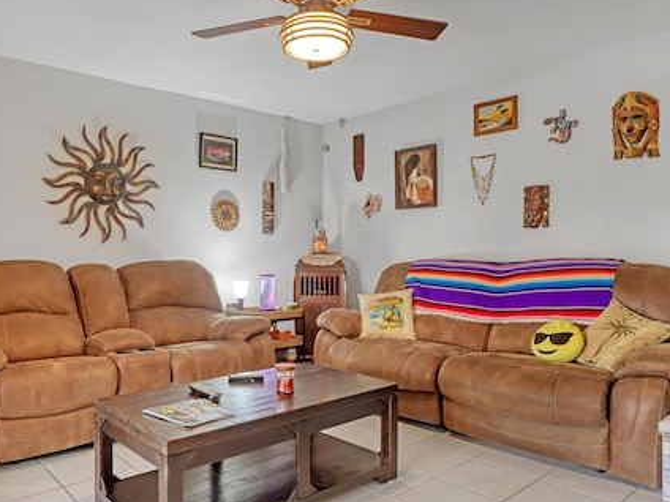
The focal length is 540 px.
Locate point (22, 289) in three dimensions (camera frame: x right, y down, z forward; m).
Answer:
(-1.98, 0.25, 3.27)

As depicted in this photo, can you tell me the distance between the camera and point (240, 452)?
2.05 m

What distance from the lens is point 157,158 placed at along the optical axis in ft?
14.2

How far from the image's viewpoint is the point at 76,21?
300 centimetres

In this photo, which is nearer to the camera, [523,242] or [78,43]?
[78,43]

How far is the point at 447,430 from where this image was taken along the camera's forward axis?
3.42m

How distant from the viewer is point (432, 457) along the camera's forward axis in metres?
2.99

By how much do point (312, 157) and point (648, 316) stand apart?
338cm

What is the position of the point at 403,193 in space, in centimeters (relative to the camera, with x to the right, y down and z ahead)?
(61, -52, 492)

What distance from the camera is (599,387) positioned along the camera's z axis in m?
2.73

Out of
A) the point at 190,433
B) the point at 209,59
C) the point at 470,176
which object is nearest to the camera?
the point at 190,433

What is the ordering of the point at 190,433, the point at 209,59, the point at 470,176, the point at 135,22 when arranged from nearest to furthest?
the point at 190,433 < the point at 135,22 < the point at 209,59 < the point at 470,176

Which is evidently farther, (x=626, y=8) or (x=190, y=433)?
(x=626, y=8)

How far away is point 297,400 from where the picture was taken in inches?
91.8

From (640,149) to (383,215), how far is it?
216cm

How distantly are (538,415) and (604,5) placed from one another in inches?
87.7

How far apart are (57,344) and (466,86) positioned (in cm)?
361

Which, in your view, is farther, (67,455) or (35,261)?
(35,261)

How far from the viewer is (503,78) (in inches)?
167

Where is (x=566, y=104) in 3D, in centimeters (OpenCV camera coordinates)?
(161, -103, 392)

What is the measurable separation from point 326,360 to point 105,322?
5.15ft

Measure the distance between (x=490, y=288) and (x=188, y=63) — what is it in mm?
2662

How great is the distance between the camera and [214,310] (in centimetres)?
422
